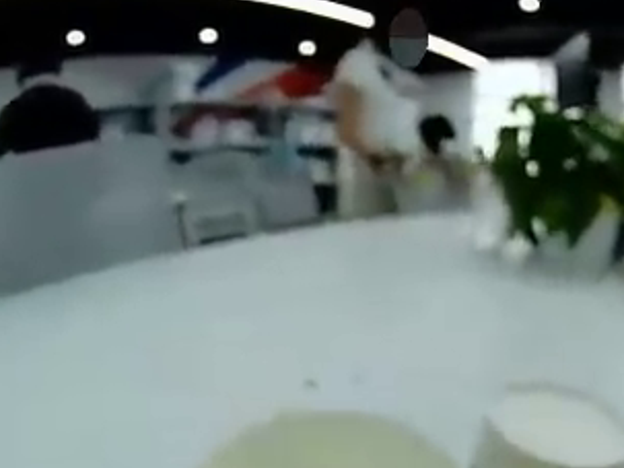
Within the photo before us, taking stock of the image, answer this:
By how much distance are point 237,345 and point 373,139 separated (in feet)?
4.034

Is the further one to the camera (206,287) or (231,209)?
(231,209)

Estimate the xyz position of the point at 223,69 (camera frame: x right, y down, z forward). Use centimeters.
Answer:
(-114.9, -225.3, 552.5)

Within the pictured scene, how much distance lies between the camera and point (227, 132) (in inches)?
219.87

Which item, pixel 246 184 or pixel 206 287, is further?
pixel 246 184

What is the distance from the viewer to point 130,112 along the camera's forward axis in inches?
187.85

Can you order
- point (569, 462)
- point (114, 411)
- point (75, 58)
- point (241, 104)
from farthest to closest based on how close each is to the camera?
1. point (241, 104)
2. point (75, 58)
3. point (114, 411)
4. point (569, 462)

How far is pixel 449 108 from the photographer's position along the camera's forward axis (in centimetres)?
600.3

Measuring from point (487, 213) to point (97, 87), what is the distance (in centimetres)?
494.1

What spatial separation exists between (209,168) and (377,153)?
73.60 inches

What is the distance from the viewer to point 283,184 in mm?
2984

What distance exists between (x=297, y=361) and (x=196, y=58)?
569.1cm

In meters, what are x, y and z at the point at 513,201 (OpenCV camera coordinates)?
(0.336, -0.070, 0.689)

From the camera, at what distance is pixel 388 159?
1.360 m

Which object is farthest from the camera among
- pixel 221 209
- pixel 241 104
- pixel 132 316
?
pixel 241 104

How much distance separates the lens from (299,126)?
5.759 m

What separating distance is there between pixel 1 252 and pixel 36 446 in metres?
0.573

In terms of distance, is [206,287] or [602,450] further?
[206,287]

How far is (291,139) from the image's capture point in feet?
18.690

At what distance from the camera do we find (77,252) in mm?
747

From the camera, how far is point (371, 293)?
0.545 m

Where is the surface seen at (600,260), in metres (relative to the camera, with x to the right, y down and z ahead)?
(0.484, 0.017, 0.629)

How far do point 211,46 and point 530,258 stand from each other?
5553mm
